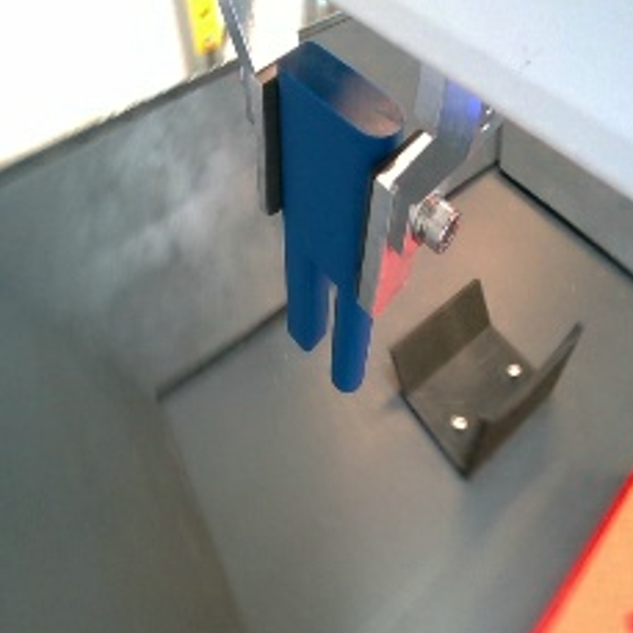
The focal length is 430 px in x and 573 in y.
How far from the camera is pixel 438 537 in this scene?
14.19 inches

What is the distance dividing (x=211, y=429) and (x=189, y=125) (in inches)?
9.40

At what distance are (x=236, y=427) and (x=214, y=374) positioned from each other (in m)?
0.06

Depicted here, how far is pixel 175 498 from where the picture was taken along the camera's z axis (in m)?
0.36

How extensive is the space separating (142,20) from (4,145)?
19.1cm

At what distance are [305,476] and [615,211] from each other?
429mm

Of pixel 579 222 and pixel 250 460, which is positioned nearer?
pixel 250 460

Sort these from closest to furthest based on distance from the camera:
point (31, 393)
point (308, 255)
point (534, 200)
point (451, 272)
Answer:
point (308, 255), point (31, 393), point (451, 272), point (534, 200)

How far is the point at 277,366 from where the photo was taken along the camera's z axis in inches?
17.91

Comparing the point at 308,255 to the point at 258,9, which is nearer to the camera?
the point at 258,9

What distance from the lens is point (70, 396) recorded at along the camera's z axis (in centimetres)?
35.0

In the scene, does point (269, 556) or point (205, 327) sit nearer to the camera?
point (269, 556)

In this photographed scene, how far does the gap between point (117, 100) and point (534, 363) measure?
1.707 feet

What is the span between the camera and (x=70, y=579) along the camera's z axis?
0.26 metres

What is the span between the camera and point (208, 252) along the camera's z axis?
17.90 inches

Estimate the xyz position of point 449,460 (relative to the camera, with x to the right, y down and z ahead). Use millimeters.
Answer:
(120, 98, 394)

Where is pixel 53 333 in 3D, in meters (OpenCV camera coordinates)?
(-0.239, 0.011, 0.383)

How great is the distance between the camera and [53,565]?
255mm

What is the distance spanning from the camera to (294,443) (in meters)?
0.41

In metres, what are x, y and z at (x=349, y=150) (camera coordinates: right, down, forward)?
(0.009, -0.034, 0.117)

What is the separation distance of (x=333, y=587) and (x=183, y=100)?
384 millimetres

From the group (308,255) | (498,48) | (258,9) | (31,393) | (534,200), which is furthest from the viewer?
(534,200)

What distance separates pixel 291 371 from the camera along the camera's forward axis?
0.45 meters
